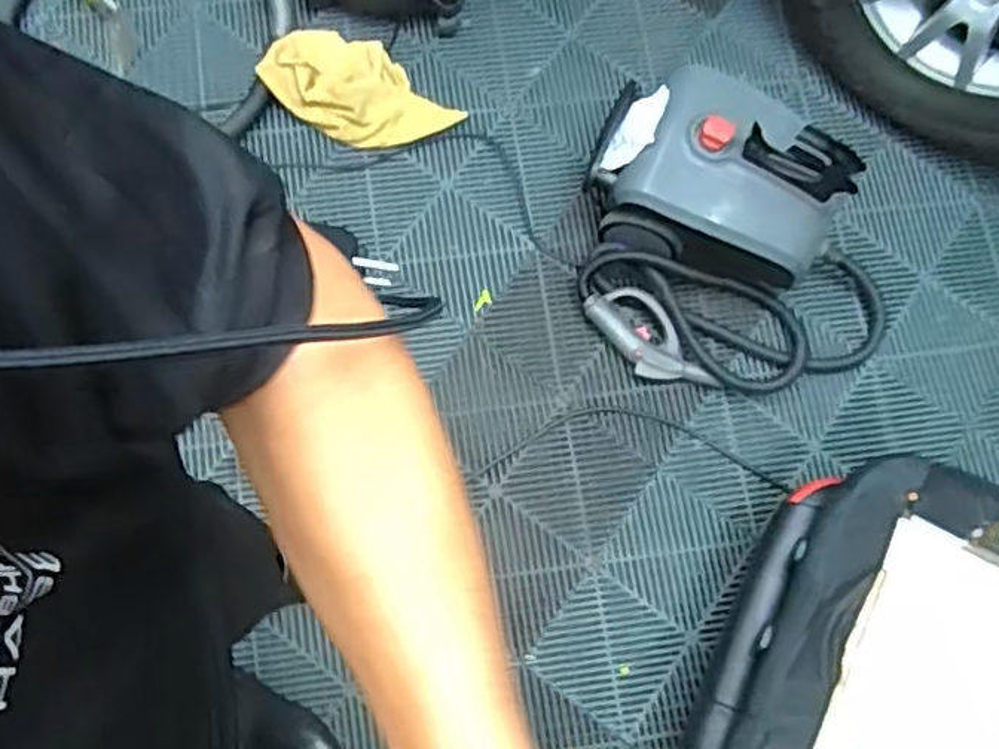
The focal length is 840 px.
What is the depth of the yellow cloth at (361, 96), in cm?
155.0
